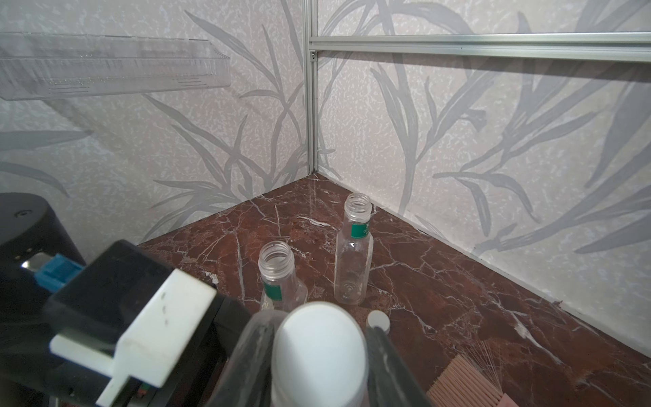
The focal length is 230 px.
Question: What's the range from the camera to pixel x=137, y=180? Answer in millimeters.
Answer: 575mm.

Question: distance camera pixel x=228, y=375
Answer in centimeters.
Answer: 6.0cm.

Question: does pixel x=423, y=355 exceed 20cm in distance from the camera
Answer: Yes.

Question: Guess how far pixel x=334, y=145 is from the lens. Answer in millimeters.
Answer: 801mm.

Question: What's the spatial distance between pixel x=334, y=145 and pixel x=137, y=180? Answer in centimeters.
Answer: 57.6cm.

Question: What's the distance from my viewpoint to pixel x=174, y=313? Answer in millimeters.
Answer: 89mm.

